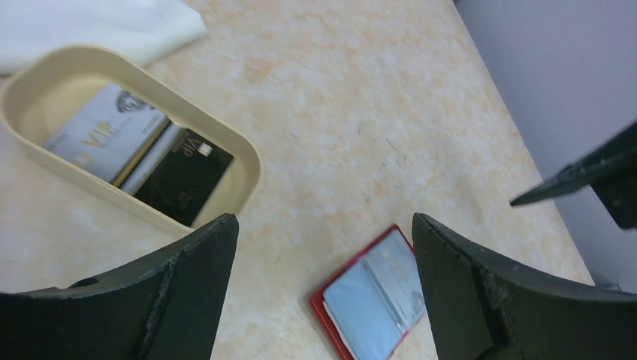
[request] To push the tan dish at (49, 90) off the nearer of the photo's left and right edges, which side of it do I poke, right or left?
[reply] right
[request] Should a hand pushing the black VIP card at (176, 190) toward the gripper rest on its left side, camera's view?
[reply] yes
